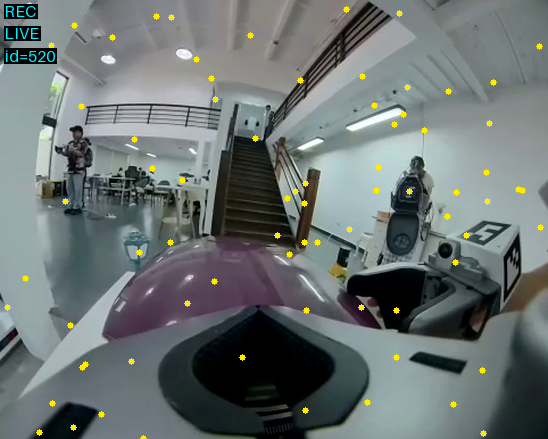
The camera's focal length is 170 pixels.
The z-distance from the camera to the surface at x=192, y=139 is 5.35 metres.
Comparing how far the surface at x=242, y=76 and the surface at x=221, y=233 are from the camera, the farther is the surface at x=242, y=76.
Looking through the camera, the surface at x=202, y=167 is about 5.68 metres away.
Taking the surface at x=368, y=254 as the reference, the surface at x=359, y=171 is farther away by 1.05 metres.
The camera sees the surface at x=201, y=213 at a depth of 2.45 metres.
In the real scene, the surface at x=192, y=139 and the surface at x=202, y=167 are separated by 1.10 metres, point to point.
